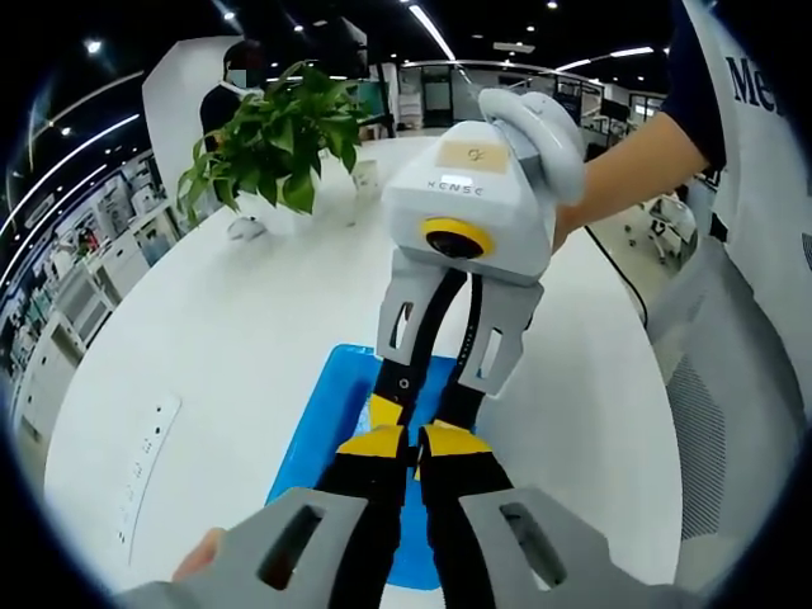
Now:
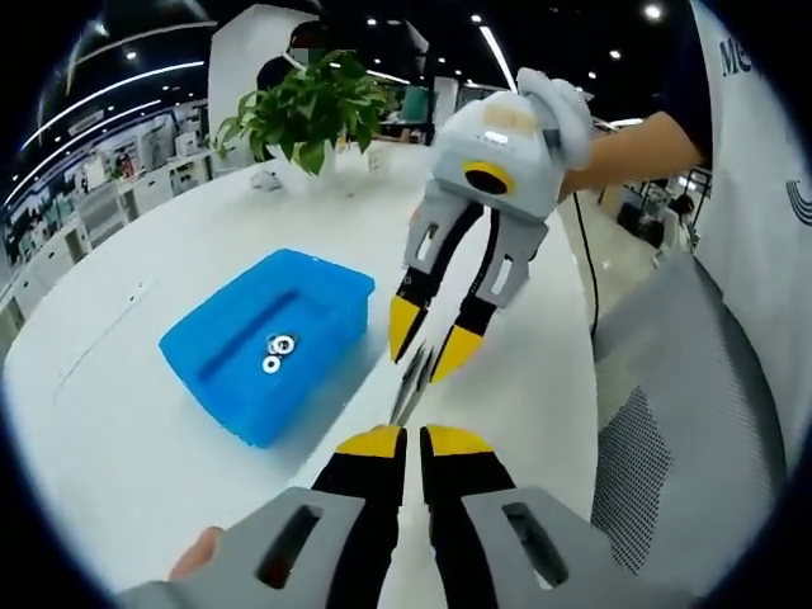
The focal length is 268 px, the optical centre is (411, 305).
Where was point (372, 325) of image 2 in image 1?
hidden
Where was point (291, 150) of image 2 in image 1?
[274, 193]
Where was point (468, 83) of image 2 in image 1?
[406, 63]
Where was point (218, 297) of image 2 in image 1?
[297, 440]
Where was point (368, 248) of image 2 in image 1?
hidden
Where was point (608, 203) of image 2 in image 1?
hidden
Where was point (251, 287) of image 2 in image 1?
[323, 405]
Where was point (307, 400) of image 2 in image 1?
hidden
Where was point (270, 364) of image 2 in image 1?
hidden
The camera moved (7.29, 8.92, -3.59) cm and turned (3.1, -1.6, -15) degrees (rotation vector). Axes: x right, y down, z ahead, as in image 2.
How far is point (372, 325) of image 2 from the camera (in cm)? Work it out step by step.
In image 1: hidden, so can't triangulate
Depth by eye ≈ 26.4 cm
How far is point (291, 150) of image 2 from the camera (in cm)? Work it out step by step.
In image 1: (274, 193)
Lens distortion: too large to triangulate
Depth by eye ≈ 42.7 cm
